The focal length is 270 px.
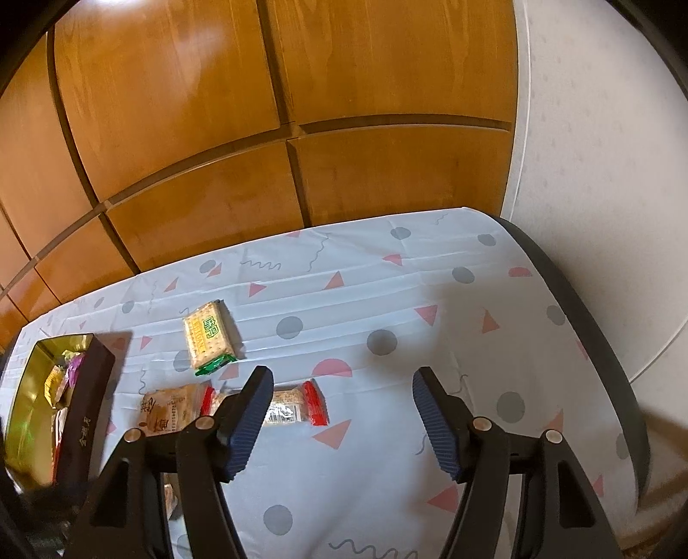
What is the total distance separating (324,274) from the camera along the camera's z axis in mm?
346

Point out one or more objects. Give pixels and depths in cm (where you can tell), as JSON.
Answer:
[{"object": "white wall", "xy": [602, 171]}, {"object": "pale cloth", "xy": [387, 301], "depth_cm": 30.3}, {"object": "beige packet", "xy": [171, 410], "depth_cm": 20.8}, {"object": "cracker pack", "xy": [208, 338], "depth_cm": 27.3}, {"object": "box", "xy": [26, 408]}, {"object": "red-ended bar", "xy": [297, 408], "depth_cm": 21.9}]

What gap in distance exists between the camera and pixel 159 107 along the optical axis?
0.242 m

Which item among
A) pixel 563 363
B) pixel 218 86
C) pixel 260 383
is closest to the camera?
pixel 260 383

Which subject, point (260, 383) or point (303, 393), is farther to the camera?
point (303, 393)

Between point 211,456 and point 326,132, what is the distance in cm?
40.0

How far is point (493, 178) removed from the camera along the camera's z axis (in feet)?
1.346

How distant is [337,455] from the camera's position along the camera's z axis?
0.638 ft

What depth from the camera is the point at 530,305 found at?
10.56 inches

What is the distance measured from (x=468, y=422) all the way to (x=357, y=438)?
158mm

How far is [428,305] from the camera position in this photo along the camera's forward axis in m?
0.291

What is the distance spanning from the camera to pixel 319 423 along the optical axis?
0.213 m

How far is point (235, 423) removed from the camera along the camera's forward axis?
0.075m

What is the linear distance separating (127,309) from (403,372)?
0.451m

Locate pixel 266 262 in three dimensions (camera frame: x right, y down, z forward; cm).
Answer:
(-11.0, -5.4, 37.7)

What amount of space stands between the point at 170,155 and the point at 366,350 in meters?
0.404

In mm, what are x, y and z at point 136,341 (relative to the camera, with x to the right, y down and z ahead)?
(-303, 62, 302)

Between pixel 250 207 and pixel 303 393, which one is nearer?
pixel 303 393
